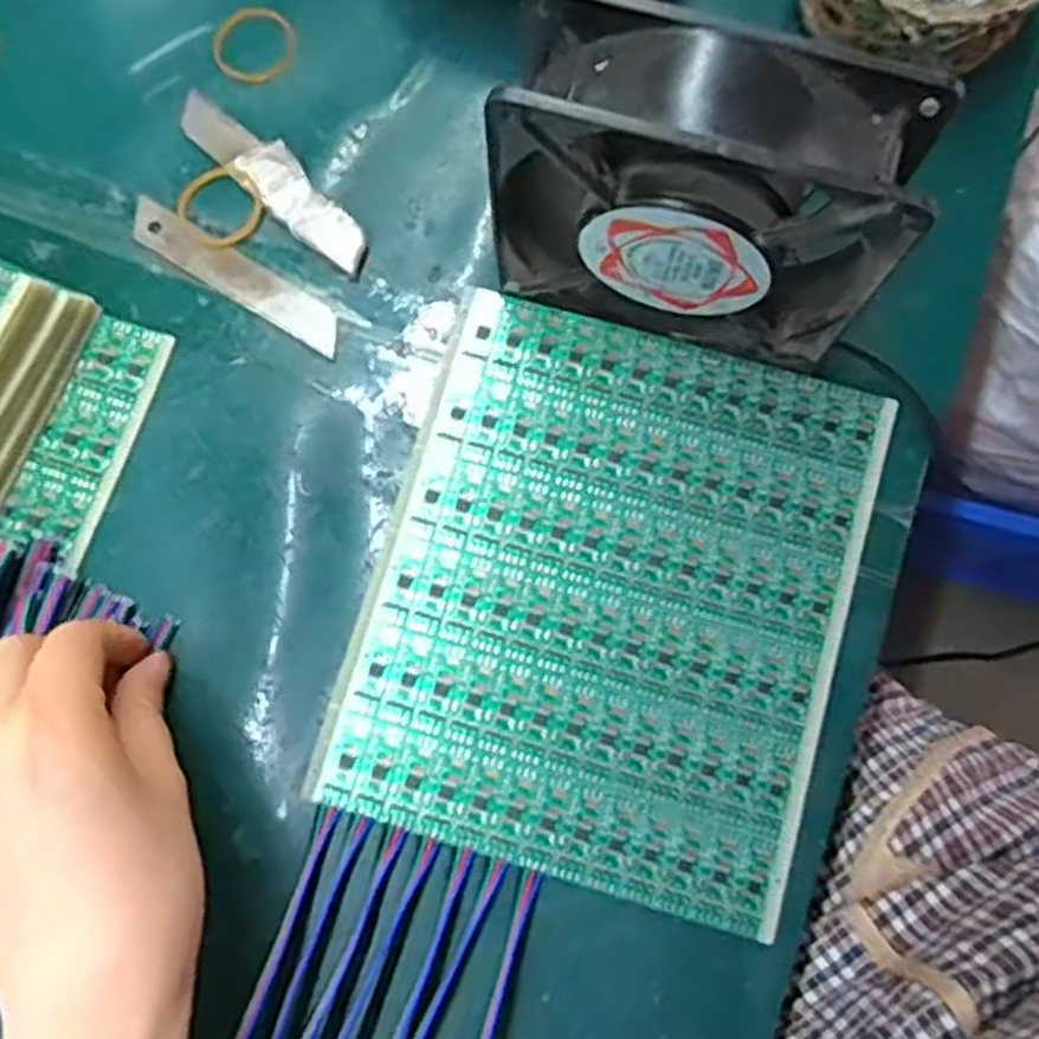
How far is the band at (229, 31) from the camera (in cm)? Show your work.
Edge pixels: (211, 46), (296, 46)
Physical size ~ 3.4 cm
Apparent size = 296 - 211 = 85 px
Focal length ~ 910 px
Depth = focal length * physical size / apparent size = 910 * 3.4 / 85 = 36.4 cm
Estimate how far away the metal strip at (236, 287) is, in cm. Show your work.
Edge pixels: (135, 216), (337, 336)
Physical size ~ 9.1 cm
Apparent size = sqrt((337 - 135)**2 + (336 - 216)**2) = 235 px
Depth = focal length * physical size / apparent size = 910 * 9.1 / 235 = 35.2 cm
